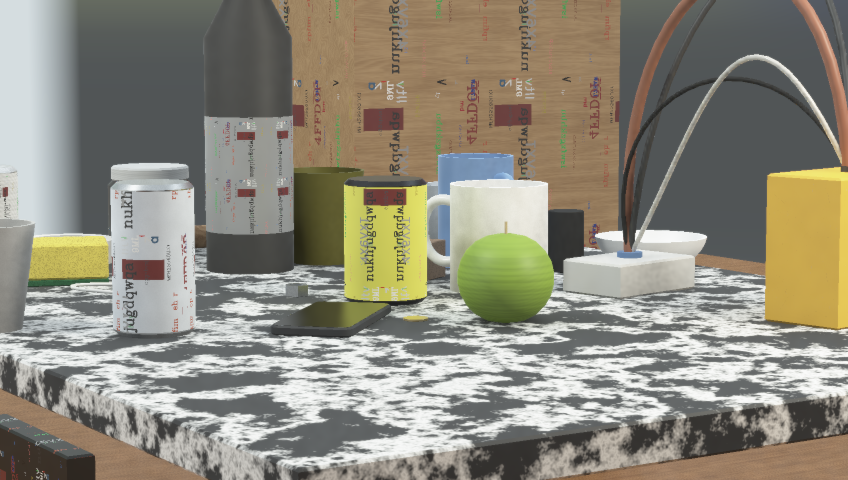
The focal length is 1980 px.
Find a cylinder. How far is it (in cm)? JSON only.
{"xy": [565, 236], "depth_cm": 196.5}
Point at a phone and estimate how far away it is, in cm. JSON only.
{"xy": [331, 319], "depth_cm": 161.5}
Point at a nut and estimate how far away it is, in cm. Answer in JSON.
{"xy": [296, 290], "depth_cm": 180.0}
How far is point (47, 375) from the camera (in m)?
1.43
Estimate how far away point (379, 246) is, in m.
1.74
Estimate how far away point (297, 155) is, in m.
4.28
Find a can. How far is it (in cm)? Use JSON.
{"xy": [385, 239], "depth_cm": 173.5}
